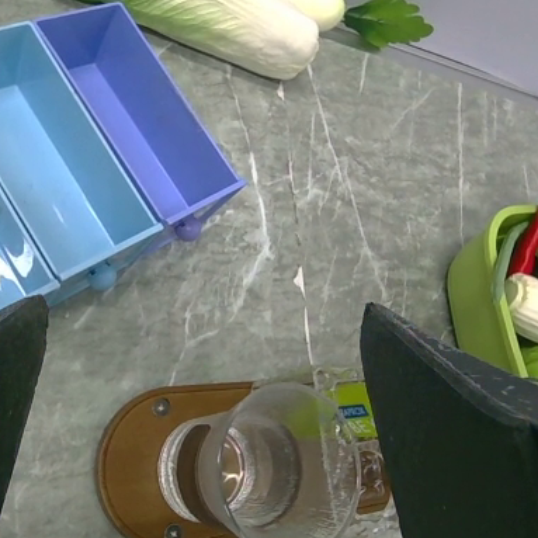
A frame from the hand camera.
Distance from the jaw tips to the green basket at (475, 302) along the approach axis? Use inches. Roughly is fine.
8 inches
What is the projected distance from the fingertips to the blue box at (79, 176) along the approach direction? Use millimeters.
214 millimeters
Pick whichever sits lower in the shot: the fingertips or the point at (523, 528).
The point at (523, 528)
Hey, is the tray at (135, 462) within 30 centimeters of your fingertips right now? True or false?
True
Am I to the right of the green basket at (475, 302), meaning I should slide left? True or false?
False
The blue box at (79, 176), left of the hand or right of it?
Left
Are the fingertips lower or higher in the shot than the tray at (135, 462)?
Higher
